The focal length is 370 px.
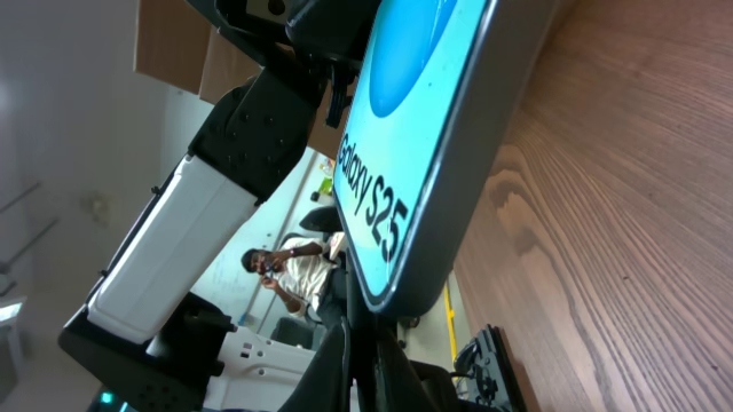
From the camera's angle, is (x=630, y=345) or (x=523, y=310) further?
(x=523, y=310)

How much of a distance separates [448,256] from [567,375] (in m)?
0.459

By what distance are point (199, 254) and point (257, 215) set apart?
2.833m

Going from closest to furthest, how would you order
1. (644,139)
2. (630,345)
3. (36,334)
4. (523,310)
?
(630,345) < (644,139) < (523,310) < (36,334)

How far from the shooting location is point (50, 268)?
3.012m

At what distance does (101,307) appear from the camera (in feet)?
0.939

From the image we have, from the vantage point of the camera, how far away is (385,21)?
9.0 centimetres

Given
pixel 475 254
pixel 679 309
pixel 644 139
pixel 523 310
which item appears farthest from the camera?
pixel 475 254

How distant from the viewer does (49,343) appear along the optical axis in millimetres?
3268

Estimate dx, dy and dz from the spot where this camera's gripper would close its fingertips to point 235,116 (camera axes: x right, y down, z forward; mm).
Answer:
(-75, -88, 125)

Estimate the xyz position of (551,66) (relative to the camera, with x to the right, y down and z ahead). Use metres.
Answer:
(0.335, -0.245, 0.655)

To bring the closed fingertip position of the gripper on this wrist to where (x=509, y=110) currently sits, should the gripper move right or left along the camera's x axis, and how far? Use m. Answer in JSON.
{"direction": "right", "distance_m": 0.016}

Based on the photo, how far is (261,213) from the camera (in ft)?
9.819

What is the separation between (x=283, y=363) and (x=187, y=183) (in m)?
0.210

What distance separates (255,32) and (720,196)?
41.3 centimetres

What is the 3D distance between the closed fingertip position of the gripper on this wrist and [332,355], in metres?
0.023

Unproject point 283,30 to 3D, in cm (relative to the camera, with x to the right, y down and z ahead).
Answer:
(-2.9, -6.3, 13.3)

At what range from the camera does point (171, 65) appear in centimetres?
75.3

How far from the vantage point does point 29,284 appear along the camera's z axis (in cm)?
306.5

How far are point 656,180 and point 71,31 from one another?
9.532 feet

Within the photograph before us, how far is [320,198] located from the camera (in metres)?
2.643

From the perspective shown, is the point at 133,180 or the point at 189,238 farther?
the point at 133,180

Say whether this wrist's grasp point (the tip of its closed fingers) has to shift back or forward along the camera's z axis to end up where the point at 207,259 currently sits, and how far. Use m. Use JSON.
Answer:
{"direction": "forward", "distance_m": 0.180}

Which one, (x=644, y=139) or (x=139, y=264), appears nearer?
(x=139, y=264)

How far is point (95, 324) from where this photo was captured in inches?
11.50

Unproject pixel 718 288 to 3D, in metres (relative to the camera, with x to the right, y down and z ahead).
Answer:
(0.297, 0.070, 0.307)

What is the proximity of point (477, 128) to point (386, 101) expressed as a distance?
0.030 meters
